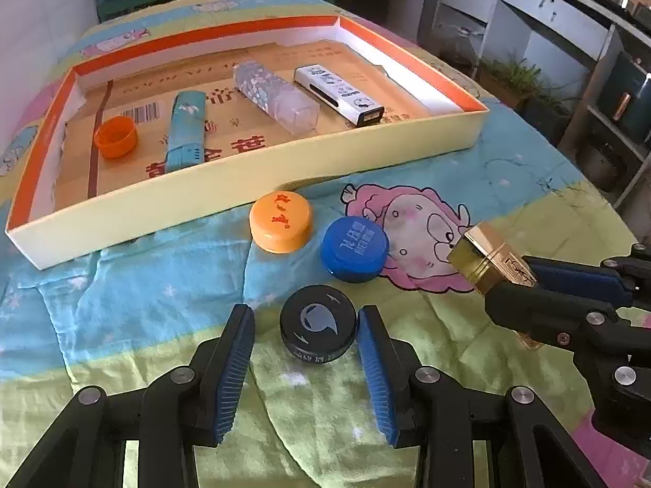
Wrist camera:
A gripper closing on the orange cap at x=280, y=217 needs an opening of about 2.9cm.
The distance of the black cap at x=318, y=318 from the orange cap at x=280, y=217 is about 5.1cm.
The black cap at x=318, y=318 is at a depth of 11.8cm.
